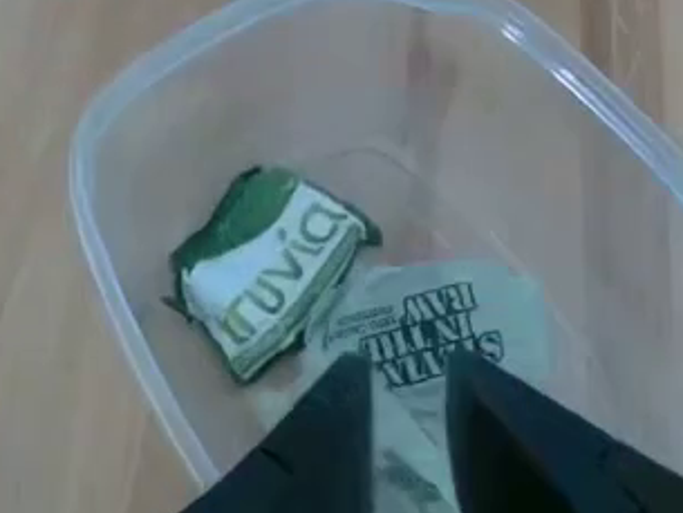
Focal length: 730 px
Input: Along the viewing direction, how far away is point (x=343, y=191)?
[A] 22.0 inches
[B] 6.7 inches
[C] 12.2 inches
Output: [B]
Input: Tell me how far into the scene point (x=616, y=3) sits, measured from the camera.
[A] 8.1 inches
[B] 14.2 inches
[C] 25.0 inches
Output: [A]
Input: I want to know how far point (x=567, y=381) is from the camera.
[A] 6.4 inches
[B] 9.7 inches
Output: [A]
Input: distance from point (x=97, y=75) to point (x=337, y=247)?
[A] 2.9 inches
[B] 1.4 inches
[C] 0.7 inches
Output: [A]
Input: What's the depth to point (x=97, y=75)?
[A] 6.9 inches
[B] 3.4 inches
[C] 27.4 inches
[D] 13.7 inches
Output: [A]
